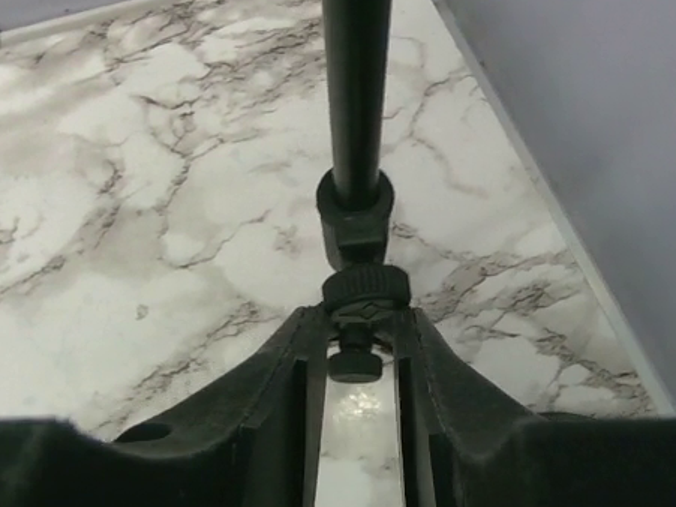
| farther from viewpoint the point at x=643, y=182 vs the stand @ x=354, y=78 | point at x=643, y=182 |
| the point at x=421, y=347 distance from lens (centimeters) | 10.9 |
| relative depth the point at x=114, y=237 wrt the point at x=174, y=446 (centimeters) | 23.6 |
| spatial distance the point at x=174, y=446 to the stand @ x=354, y=78 (centimeters) | 6.1 |
